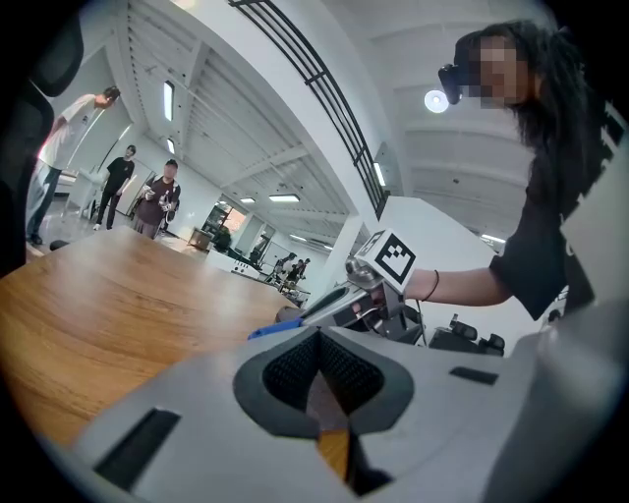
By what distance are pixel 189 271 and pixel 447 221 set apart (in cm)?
406.4

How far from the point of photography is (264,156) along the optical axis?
2655mm

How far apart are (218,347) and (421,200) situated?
4270mm

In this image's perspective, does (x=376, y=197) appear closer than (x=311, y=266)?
Yes

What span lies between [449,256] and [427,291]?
3.223m

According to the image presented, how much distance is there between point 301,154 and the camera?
197.6 centimetres

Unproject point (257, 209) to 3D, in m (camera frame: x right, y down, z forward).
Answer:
(-2.288, -1.653, 5.248)

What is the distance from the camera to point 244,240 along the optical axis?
522.2 cm

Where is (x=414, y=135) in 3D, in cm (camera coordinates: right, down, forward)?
(296.1, -364.1, 334.5)

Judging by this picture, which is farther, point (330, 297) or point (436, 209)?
point (436, 209)

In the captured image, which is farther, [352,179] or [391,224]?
[391,224]

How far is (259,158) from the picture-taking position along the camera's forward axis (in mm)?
2774

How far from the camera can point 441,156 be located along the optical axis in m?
3.402

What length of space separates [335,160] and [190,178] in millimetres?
5038

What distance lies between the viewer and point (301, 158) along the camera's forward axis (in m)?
2.331

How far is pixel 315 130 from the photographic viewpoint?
1.530m

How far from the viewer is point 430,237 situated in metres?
2.685
